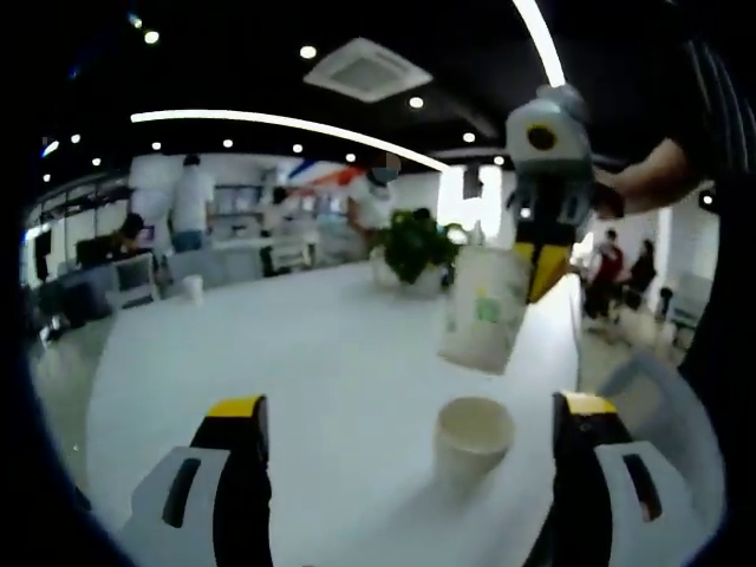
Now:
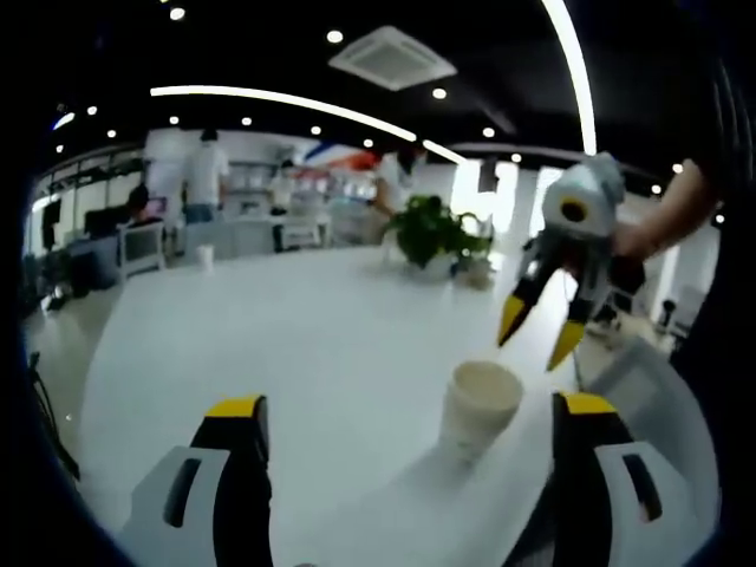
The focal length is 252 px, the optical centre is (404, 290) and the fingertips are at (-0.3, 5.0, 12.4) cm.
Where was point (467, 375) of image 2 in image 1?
[454, 419]
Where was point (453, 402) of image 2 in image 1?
[443, 443]
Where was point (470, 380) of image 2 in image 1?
[459, 425]
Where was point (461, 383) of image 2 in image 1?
[449, 428]
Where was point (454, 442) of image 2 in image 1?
[449, 476]
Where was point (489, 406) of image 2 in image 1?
[480, 447]
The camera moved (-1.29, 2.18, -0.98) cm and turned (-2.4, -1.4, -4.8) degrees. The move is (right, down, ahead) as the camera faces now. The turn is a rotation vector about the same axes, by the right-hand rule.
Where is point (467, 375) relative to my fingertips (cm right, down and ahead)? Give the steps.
In image 1: (454, 419)
Lens distortion: too large to triangulate
Estimated depth ≈ 23.3 cm
Right of the camera ≈ 6.2 cm
Down from the camera ≈ 8.3 cm
From the fingertips = (right, down, depth) - fingertips = (6.2, 8.3, 23.3) - (-0.3, 5.0, 12.4) = (6.5, 3.3, 10.9) cm
Between the fingers? no
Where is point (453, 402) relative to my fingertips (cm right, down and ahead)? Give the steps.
In image 1: (443, 443)
Lens distortion: too large to triangulate
Estimated depth ≈ 19.8 cm
Right of the camera ≈ 4.1 cm
Down from the camera ≈ 9.5 cm
From the fingertips = (right, down, depth) - fingertips = (4.1, 9.5, 19.8) - (-0.3, 5.0, 12.4) = (4.4, 4.5, 7.4) cm
Between the fingers? no
